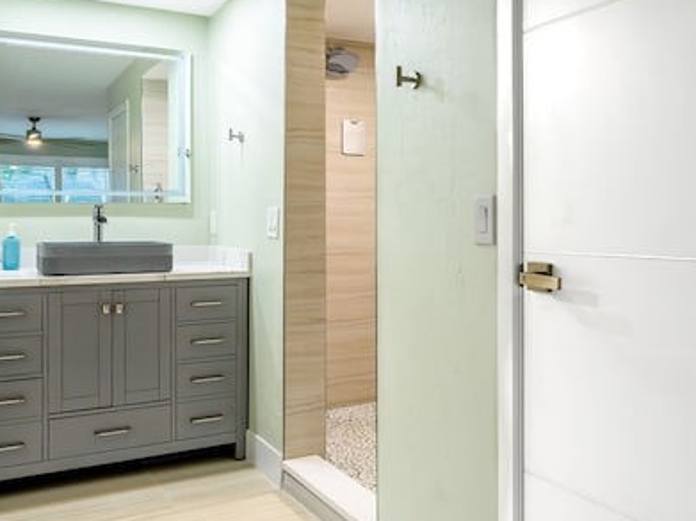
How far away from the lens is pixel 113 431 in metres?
3.18

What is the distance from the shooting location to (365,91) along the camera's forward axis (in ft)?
14.1

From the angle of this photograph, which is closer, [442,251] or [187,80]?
[442,251]

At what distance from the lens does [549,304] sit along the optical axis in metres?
1.56

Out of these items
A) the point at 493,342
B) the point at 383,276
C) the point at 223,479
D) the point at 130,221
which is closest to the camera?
the point at 493,342

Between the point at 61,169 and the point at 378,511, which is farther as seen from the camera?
the point at 61,169

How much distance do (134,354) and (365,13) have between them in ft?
6.82

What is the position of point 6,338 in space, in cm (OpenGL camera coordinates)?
(-137, -31, -297)

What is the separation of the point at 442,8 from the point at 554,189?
69 cm

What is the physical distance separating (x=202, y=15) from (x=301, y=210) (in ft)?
5.04

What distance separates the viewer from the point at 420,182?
2.02 meters

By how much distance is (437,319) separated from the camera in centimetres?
197

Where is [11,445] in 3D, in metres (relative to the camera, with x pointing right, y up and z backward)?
(-1.35, -0.74, -3.00)

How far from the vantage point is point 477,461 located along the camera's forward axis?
1.81 metres

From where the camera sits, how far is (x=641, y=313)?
51.8 inches

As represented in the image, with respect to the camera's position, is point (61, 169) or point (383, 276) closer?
point (383, 276)

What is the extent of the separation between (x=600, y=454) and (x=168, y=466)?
243 cm

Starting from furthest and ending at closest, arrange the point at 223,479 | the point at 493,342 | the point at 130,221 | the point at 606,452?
the point at 130,221 → the point at 223,479 → the point at 493,342 → the point at 606,452

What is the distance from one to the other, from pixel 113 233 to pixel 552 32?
9.10ft

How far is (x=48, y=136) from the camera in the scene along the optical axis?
355cm

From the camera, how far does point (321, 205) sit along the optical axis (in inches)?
118

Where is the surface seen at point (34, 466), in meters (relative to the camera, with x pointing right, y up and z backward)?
(-1.28, -0.84, -3.05)

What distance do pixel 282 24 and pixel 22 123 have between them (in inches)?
57.0
